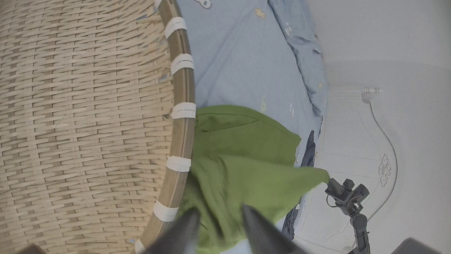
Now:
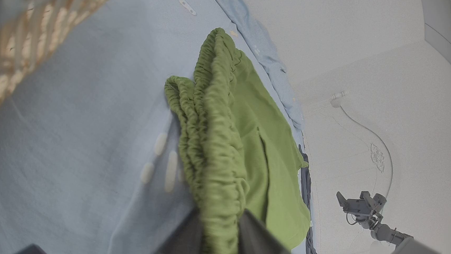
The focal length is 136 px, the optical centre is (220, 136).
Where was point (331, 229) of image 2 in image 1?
[316, 218]
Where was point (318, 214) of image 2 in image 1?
[310, 200]
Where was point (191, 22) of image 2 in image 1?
[200, 23]
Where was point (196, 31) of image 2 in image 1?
[205, 35]
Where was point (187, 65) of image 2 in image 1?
hidden
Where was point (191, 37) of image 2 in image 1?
[197, 47]
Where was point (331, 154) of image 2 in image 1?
[343, 148]
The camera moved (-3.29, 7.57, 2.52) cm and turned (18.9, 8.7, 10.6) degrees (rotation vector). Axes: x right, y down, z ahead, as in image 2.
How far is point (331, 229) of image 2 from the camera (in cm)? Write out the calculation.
In image 1: (316, 218)
Lens distortion: too large to triangulate
Depth ≈ 61.4 cm
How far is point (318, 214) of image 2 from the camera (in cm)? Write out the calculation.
In image 1: (310, 200)
Lens distortion: too large to triangulate
Depth ≈ 72.4 cm
